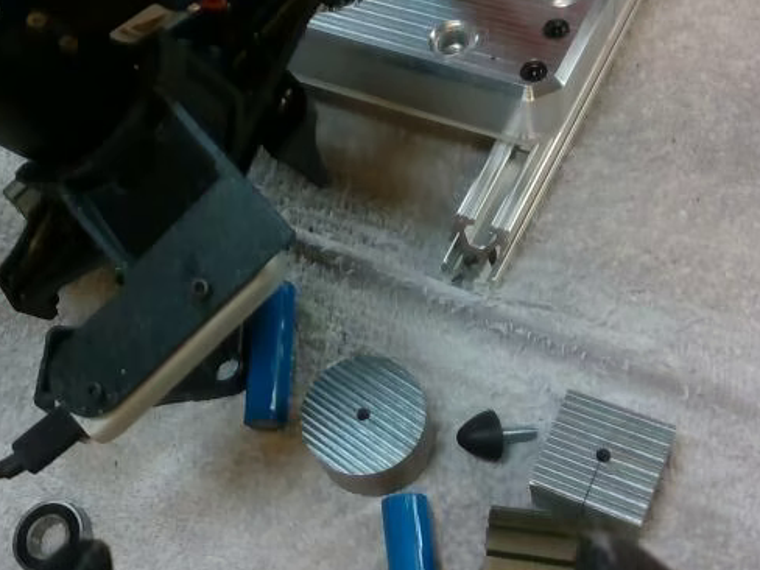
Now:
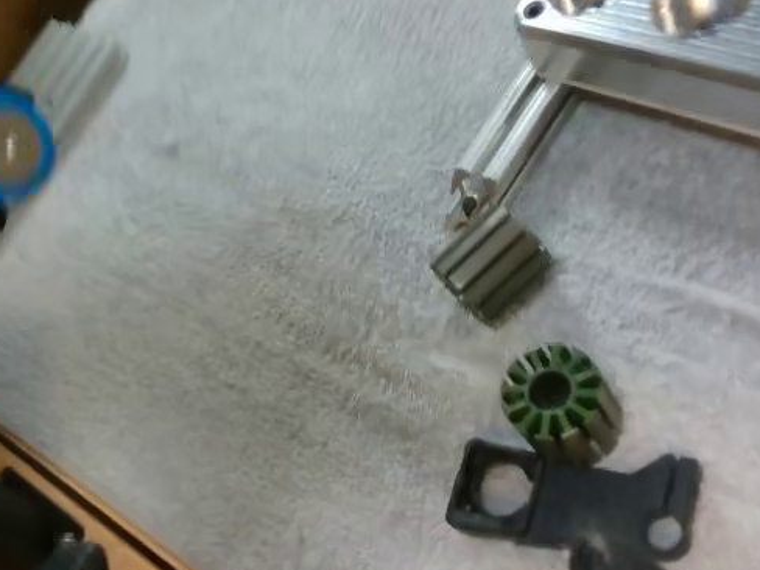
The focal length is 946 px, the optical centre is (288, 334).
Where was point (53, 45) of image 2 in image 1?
out of view
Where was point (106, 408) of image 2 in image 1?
out of view
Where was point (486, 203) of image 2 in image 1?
hidden
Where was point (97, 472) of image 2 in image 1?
out of view
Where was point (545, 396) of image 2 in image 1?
hidden
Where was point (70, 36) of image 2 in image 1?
out of view
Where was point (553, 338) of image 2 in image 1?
hidden
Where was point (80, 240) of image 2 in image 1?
out of view
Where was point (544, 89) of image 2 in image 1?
hidden
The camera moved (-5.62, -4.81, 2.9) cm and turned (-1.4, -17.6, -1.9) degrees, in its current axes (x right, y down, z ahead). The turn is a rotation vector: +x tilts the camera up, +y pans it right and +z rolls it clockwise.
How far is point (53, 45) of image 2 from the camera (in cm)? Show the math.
Match in image 1: out of view, so can't triangulate
Estimated depth: about 69.1 cm
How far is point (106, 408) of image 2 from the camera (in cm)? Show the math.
Match in image 1: out of view, so can't triangulate
Estimated depth: about 53.6 cm
